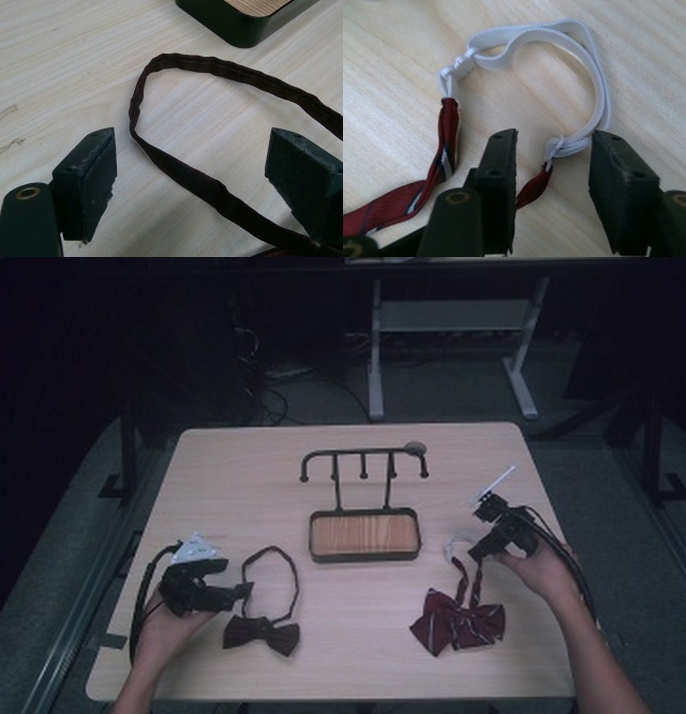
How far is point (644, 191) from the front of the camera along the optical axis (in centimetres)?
6.7

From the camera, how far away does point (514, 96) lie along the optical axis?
123 millimetres

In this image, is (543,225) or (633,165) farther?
(543,225)

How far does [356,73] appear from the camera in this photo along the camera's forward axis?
0.131 metres

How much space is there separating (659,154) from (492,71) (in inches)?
3.13

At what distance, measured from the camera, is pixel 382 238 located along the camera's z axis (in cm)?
12.6

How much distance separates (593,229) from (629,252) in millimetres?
49

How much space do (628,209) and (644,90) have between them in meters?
0.067

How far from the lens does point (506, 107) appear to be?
0.123 meters

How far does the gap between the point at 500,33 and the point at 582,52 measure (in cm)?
3.6

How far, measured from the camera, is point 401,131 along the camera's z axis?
0.421ft

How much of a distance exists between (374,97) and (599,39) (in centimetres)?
10.3

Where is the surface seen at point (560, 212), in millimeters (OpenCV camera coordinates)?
(20, 36, 121)

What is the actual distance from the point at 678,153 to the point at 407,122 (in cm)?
11.9

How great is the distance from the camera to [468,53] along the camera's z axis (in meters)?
0.120

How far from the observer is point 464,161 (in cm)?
12.5

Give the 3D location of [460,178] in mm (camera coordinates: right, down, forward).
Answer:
(-24, 22, 125)

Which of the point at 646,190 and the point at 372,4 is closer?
the point at 646,190

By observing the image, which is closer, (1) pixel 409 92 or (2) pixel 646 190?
(2) pixel 646 190

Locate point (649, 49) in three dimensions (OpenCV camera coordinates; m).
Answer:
(0.057, -0.033, 0.117)

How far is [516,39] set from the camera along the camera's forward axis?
11.9 cm
